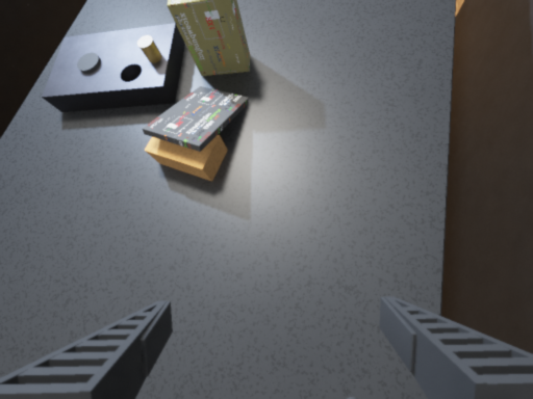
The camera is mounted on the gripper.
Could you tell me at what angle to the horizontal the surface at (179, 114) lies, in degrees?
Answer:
24
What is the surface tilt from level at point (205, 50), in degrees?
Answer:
90
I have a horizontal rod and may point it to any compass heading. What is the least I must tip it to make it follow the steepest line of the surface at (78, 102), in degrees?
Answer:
90
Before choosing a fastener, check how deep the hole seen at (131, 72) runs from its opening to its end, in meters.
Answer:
0.020
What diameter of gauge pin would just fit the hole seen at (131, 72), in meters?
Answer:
0.035
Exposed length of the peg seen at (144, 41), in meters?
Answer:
0.028
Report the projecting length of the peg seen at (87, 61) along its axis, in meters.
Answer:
0.007
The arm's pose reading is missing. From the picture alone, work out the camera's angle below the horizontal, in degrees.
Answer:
68
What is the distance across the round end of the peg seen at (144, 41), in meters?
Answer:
0.023
